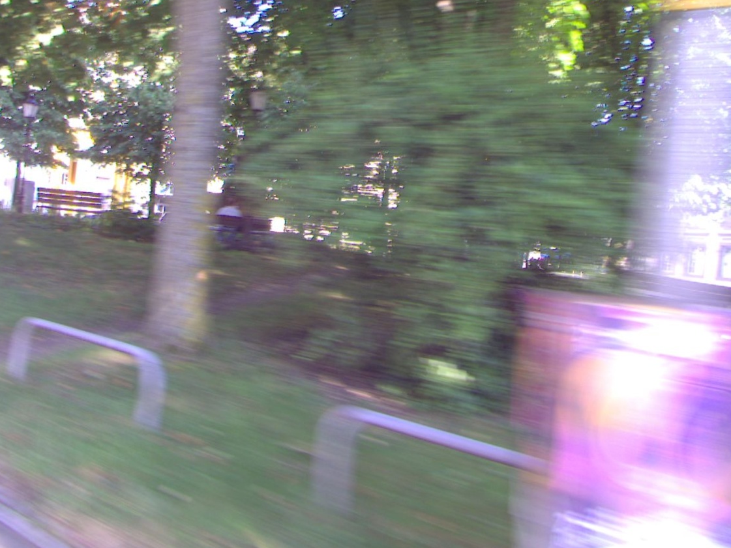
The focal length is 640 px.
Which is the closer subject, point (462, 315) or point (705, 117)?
point (705, 117)

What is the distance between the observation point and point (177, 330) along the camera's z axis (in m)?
5.52

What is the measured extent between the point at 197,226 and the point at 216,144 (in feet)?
2.31

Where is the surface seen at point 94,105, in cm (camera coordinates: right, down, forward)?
(-1325, -794, 3137)

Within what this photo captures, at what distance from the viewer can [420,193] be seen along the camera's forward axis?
14.0 feet

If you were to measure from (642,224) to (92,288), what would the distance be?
692 centimetres

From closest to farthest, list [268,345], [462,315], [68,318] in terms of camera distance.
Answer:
1. [462,315]
2. [268,345]
3. [68,318]

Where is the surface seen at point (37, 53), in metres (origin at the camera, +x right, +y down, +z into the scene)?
(-7.26, -4.71, 14.19)

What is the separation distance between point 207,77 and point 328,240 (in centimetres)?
198

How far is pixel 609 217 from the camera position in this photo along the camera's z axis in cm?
455

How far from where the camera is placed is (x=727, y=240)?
200cm

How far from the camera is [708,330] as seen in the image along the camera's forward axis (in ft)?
6.27

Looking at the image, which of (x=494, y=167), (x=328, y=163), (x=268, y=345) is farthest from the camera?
(x=268, y=345)

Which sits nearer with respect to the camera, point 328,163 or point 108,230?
point 328,163

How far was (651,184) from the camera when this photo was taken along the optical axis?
4914mm

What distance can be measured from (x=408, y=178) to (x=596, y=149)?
1505 millimetres

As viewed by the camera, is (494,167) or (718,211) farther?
(494,167)

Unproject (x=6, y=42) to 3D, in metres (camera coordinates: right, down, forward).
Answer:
(-8.40, -5.24, 15.02)

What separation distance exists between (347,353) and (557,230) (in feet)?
8.14

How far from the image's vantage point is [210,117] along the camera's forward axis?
545 cm

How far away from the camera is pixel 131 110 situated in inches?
1258

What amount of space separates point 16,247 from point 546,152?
10.4 meters

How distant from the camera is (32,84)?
50.1ft
